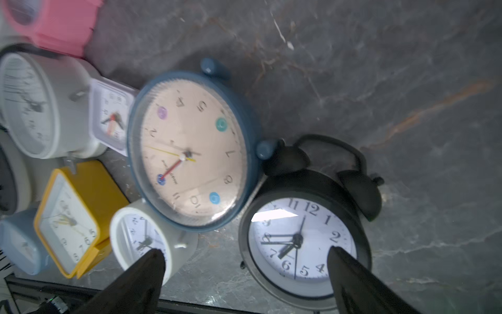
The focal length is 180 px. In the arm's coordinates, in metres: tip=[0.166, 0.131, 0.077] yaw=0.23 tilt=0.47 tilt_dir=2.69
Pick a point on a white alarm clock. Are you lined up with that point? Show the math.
White alarm clock: at (142, 231)
Where the gripper would land: (264, 223)
Error right in the picture: about -0.133 m
Error up in the picture: about -0.039 m
Picture right, in the arm's axes = (cos(yaw), sin(yaw)) = (cos(0.23), sin(0.23)) = (0.974, 0.228)
Picture up, in the arm's axes = (-sin(yaw), cos(yaw)) = (-0.228, 0.974)
Move = error right * picture right + error up * picture up = -0.133 * (0.974, 0.228) + (-0.039) * (-0.228, 0.974) = (-0.121, -0.068) m
Target = tip + move = (0.166, 0.131) + (-0.121, -0.068) = (0.045, 0.063) m
Distance to move = sqrt((-0.121)^2 + (-0.068)^2) = 0.139 m
Lined up (within 0.02 m)? 0.139 >= 0.02, so no
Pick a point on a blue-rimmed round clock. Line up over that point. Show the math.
Blue-rimmed round clock: at (194, 129)
Where the gripper would land: (264, 223)
Error right in the picture: about -0.062 m
Error up in the picture: about 0.062 m
Picture right, in the arm's axes = (cos(yaw), sin(yaw)) = (cos(0.23), sin(0.23)) = (0.974, 0.228)
Picture up, in the arm's axes = (-sin(yaw), cos(yaw)) = (-0.228, 0.974)
Move = error right * picture right + error up * picture up = -0.062 * (0.974, 0.228) + 0.062 * (-0.228, 0.974) = (-0.075, 0.046) m
Target = tip + move = (0.166, 0.131) + (-0.075, 0.046) = (0.091, 0.177) m
Distance to move = sqrt((-0.075)^2 + 0.046^2) = 0.088 m
Lined up before moving (within 0.02 m)? 0.088 >= 0.02, so no
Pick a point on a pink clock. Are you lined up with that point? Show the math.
Pink clock: at (56, 23)
Where the gripper would land: (264, 223)
Error right in the picture: about -0.216 m
Error up in the picture: about 0.157 m
Picture right, in the arm's axes = (cos(yaw), sin(yaw)) = (cos(0.23), sin(0.23)) = (0.974, 0.228)
Picture up, in the arm's axes = (-sin(yaw), cos(yaw)) = (-0.228, 0.974)
Move = error right * picture right + error up * picture up = -0.216 * (0.974, 0.228) + 0.157 * (-0.228, 0.974) = (-0.246, 0.104) m
Target = tip + move = (0.166, 0.131) + (-0.246, 0.104) = (-0.080, 0.235) m
Distance to move = sqrt((-0.246)^2 + 0.104^2) = 0.267 m
Lined up (within 0.02 m)? 0.267 >= 0.02, so no
